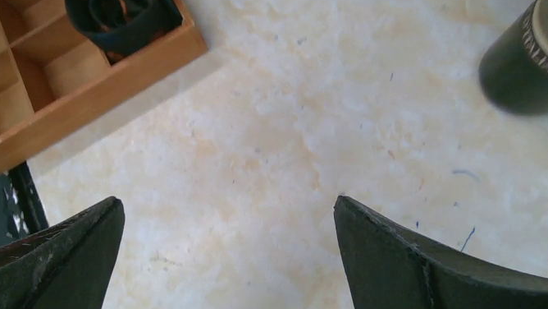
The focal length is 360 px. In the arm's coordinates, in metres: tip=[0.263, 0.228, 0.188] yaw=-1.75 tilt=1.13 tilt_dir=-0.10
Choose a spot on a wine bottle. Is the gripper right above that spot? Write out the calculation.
Wine bottle: at (534, 61)
Spot straight below the gripper: (265, 226)
Gap right in the picture: about 0.188 m
Gap up in the picture: about 0.102 m
Picture right, in the arm's axes = (cos(yaw), sin(yaw)) = (cos(-1.75), sin(-1.75)) = (-0.178, -0.984)
Picture up, in the arm's axes = (-sin(yaw), cos(yaw)) = (0.984, -0.178)
Move = gap right * picture right + gap up * picture up = 0.188 * (-0.178, -0.984) + 0.102 * (0.984, -0.178) = (0.067, -0.203) m
New position = tip + move = (0.263, 0.228) + (0.067, -0.203) = (0.330, 0.025) m
Length of the move = sqrt(0.067^2 + (-0.203)^2) = 0.214 m
Lined up (within 0.02 m)? 0.214 >= 0.02, so no
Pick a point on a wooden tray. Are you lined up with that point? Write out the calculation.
Wooden tray: at (27, 81)
Spot straight below the gripper: (265, 226)
Gap right in the picture: about -0.229 m
Gap up in the picture: about 0.137 m
Picture right, in the arm's axes = (cos(yaw), sin(yaw)) = (cos(-1.75), sin(-1.75)) = (-0.178, -0.984)
Picture up, in the arm's axes = (-sin(yaw), cos(yaw)) = (0.984, -0.178)
Move = gap right * picture right + gap up * picture up = -0.229 * (-0.178, -0.984) + 0.137 * (0.984, -0.178) = (0.176, 0.201) m
New position = tip + move = (0.263, 0.228) + (0.176, 0.201) = (0.439, 0.429) m
Length of the move = sqrt(0.176^2 + 0.201^2) = 0.267 m
Lined up (within 0.02 m)? 0.267 >= 0.02, so no
